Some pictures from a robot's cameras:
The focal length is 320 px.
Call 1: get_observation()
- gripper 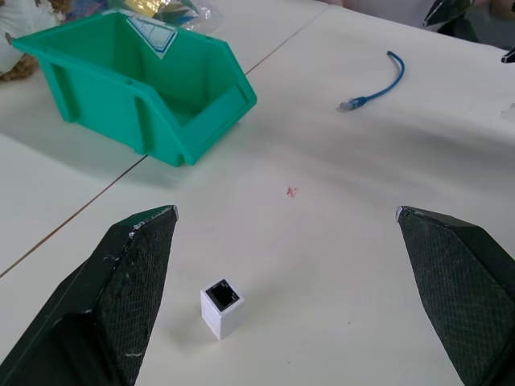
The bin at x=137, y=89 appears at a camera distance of 9.2 inches.
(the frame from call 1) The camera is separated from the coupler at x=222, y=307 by 7.0 inches.
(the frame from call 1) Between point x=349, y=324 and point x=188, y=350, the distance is 4.0 inches.
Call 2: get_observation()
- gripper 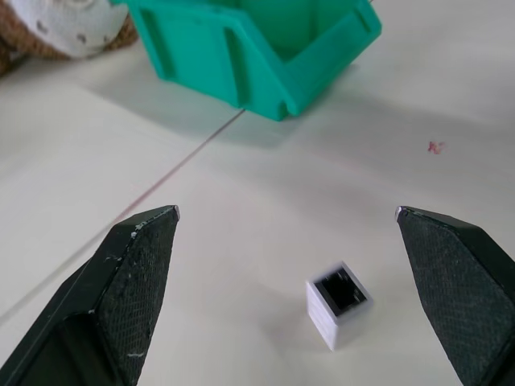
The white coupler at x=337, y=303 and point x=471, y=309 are 2.4 inches apart.
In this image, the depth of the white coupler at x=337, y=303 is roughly 4.8 inches.
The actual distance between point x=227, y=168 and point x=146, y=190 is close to 2.3 inches.
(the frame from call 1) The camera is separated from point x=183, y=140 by 10.0 inches.
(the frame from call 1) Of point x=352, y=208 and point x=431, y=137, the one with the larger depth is point x=431, y=137.
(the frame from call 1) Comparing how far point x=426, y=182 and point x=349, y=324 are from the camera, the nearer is point x=349, y=324.
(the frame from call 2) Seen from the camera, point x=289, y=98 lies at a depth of 7.8 inches.
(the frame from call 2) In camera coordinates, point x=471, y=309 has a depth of 2.6 inches.
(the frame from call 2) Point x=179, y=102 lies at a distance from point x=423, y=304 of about 9.8 inches.
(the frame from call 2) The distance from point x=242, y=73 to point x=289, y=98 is 1.6 inches.
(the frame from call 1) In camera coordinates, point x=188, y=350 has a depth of 7.4 inches.
